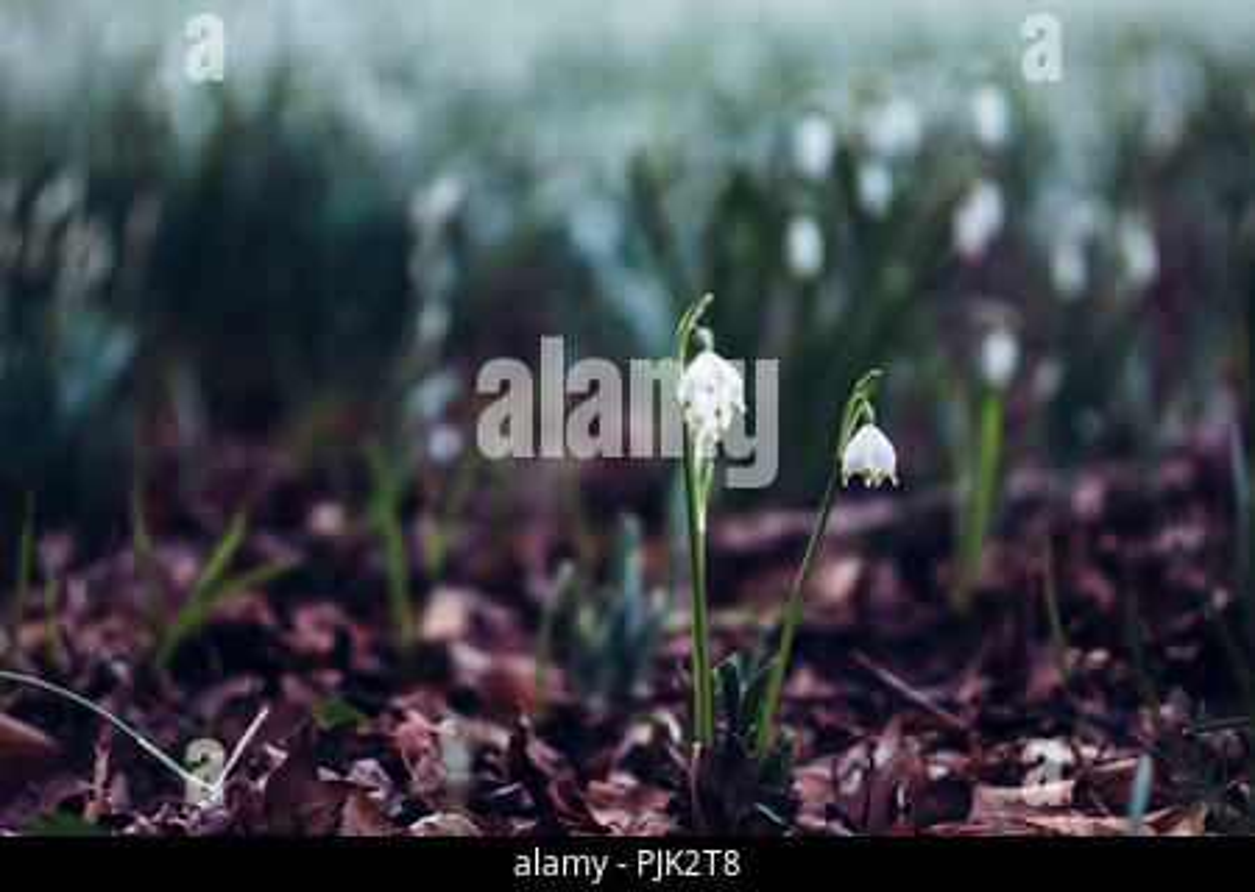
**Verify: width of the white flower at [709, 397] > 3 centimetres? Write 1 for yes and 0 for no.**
0

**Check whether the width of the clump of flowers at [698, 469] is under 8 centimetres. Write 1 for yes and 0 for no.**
1

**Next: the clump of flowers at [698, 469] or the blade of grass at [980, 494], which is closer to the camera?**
the clump of flowers

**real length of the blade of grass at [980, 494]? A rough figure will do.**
8 centimetres

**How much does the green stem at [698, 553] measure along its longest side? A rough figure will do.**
11 centimetres

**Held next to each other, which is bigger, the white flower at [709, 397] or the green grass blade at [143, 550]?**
the green grass blade

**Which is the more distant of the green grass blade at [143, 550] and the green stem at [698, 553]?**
the green grass blade

